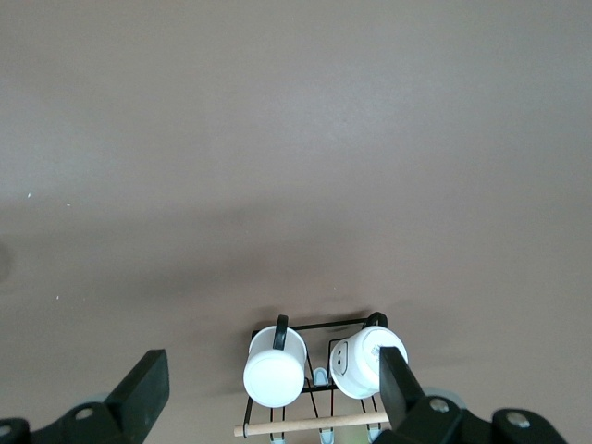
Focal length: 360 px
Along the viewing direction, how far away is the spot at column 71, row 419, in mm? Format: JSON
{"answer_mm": 101}
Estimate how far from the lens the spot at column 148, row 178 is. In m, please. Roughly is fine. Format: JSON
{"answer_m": 0.59}
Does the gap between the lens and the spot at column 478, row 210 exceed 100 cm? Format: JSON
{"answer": false}
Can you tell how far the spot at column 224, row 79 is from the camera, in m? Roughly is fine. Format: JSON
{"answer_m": 0.56}
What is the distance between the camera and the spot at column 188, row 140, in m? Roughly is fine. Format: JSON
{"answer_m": 0.58}
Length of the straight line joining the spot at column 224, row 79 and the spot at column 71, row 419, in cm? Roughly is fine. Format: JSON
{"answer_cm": 54}
